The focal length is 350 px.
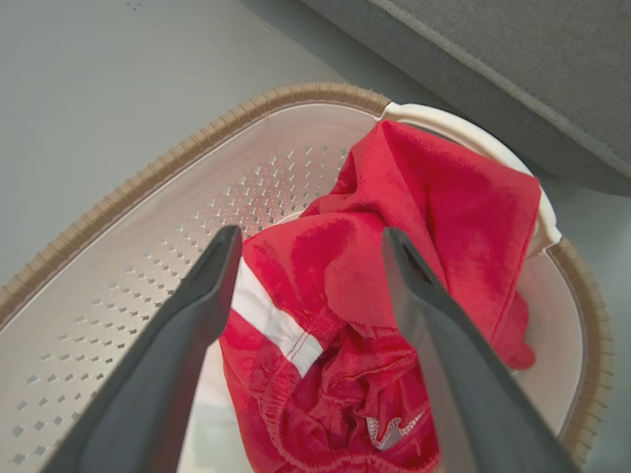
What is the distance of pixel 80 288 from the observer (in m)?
0.175

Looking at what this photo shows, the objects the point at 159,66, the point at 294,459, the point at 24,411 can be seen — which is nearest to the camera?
the point at 24,411

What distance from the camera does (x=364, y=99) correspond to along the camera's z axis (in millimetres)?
199

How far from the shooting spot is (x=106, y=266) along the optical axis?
0.181 metres

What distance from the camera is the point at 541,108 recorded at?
0.834ft

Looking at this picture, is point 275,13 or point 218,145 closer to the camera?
point 218,145

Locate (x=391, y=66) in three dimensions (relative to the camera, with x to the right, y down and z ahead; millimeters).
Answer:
(90, -201, 406)

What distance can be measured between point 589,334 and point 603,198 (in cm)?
27.3

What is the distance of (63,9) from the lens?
38.9 centimetres

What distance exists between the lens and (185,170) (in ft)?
0.598

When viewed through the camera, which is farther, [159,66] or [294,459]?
[159,66]

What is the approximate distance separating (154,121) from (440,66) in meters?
0.285

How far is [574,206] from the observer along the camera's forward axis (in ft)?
1.215

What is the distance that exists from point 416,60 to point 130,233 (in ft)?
0.892

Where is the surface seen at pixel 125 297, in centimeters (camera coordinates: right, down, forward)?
(-11.4, 3.7, 20.8)

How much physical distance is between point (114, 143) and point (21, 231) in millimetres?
121

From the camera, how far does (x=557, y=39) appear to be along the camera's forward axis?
0.212m

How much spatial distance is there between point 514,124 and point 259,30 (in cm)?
30.2

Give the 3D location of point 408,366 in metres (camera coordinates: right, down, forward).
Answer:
(0.059, 0.081, 0.226)

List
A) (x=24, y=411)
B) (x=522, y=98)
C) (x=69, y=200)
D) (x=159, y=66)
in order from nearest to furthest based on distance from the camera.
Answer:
(x=24, y=411) < (x=522, y=98) < (x=69, y=200) < (x=159, y=66)

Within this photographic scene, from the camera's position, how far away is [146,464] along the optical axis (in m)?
0.054

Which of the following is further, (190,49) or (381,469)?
(190,49)

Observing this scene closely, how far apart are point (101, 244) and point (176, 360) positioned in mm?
132
